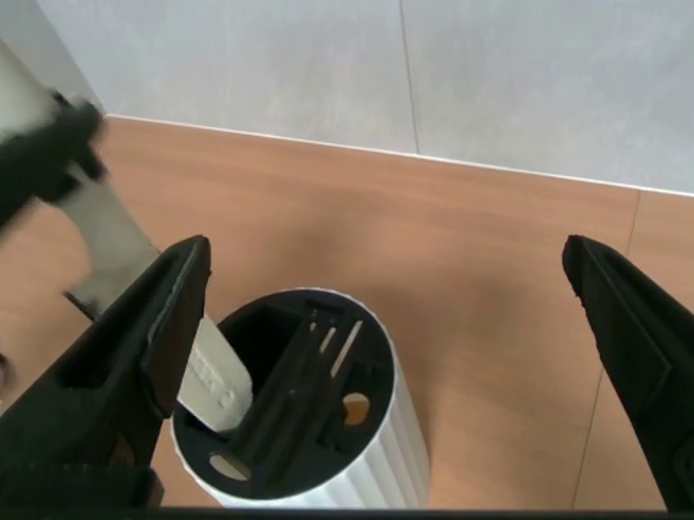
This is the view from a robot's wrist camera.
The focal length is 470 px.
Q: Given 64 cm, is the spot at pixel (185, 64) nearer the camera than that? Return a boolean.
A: False
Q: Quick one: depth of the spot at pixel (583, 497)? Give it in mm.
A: The depth is 399 mm.
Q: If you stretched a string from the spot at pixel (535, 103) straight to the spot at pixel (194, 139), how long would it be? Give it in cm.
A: Just about 69.1 cm.
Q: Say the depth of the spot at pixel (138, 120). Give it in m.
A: It's about 1.101 m away.
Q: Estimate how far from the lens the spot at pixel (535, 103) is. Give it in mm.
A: About 609 mm.
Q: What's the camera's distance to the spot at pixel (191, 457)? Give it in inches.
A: Approximately 11.1 in.
